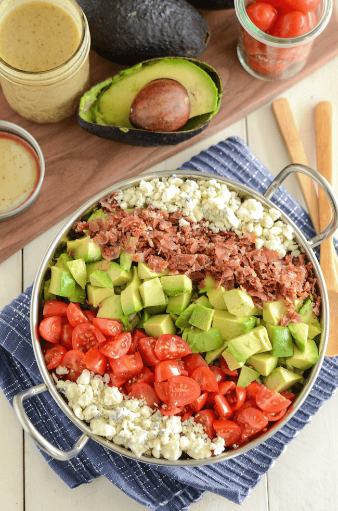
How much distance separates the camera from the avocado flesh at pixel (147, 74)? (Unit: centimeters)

57.1

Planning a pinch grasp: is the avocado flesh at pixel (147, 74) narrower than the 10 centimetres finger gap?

yes

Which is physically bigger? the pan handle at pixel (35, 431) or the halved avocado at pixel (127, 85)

halved avocado

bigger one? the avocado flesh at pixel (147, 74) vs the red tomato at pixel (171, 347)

avocado flesh

